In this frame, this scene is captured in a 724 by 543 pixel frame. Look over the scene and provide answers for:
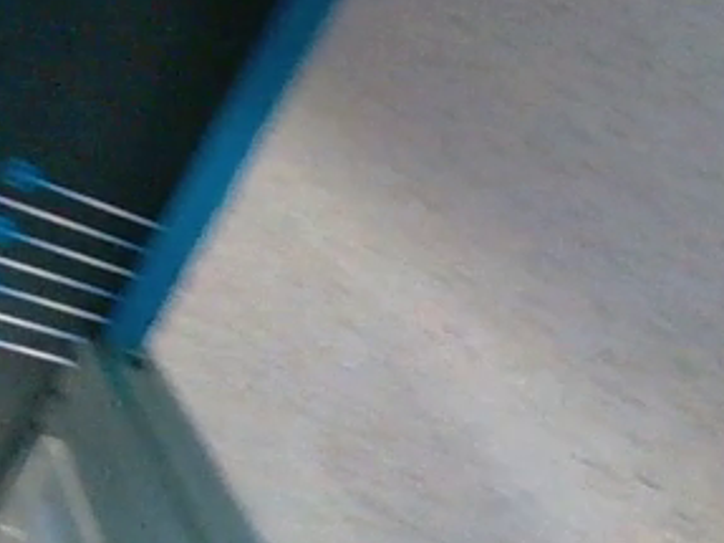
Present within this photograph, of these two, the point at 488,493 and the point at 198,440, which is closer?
the point at 488,493

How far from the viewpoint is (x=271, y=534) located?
440 millimetres

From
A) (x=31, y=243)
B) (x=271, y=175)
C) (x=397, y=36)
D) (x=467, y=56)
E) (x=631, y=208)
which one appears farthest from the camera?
(x=31, y=243)

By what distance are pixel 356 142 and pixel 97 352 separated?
0.25 m

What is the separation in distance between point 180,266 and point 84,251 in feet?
0.23

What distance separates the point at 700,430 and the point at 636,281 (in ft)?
0.19

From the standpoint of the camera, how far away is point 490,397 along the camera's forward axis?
0.37 meters

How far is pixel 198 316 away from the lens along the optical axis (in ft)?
1.79

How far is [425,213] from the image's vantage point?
1.408 ft

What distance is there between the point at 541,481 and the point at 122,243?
36.7cm

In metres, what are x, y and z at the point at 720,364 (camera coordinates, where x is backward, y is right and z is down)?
(-0.304, 0.110, 0.029)

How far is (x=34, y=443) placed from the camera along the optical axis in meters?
0.65

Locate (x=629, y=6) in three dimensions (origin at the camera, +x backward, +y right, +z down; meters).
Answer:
(-0.379, 0.100, -0.099)

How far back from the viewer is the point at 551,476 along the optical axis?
1.108ft

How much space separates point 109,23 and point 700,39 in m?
0.34

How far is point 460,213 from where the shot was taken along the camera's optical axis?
41.3 centimetres

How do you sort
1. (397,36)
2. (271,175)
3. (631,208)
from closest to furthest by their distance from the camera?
(631,208)
(397,36)
(271,175)

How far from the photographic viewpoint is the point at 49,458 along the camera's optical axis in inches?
24.79

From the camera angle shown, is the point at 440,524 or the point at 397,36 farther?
the point at 397,36

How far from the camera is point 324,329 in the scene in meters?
0.46

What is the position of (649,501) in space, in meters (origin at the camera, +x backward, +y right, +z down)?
(-0.307, 0.090, 0.072)

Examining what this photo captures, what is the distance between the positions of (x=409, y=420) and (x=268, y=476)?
0.09 metres

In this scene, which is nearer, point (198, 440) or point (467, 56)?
point (467, 56)
